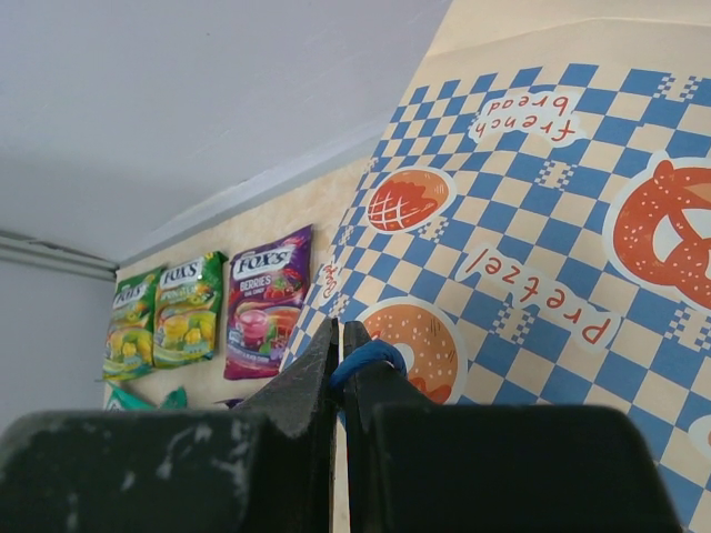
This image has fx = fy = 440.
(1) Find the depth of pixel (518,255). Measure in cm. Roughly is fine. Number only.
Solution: 17
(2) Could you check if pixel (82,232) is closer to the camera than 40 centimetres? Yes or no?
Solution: no
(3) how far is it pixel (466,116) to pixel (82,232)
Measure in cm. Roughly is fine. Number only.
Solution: 70
